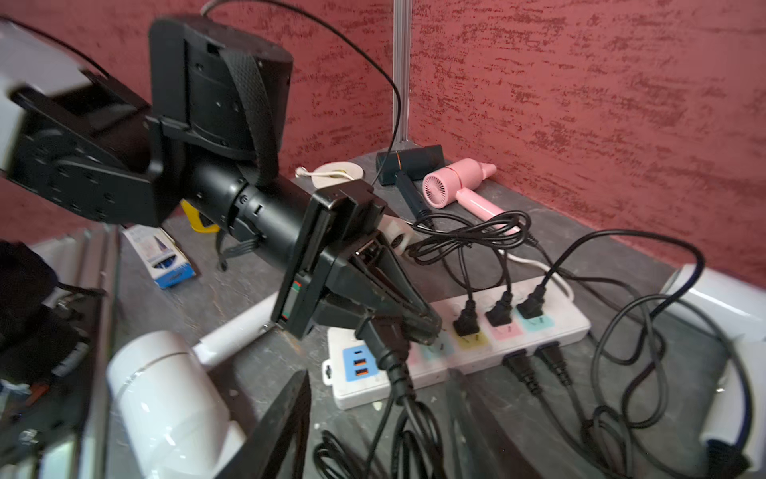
**Counting sideways only, which of the long white power strip seen at x=576, y=323 or the black plug seen at x=381, y=337 sits farther from the right side of the frame?**
the black plug

**Would the long white power strip seen at x=576, y=323 survive a crop that discards the right half of the image?**
no

**If a depth image from this camera shows near things brighter, would the black plug seen at x=381, y=337 appear darker than the long white power strip seen at x=576, y=323?**
no

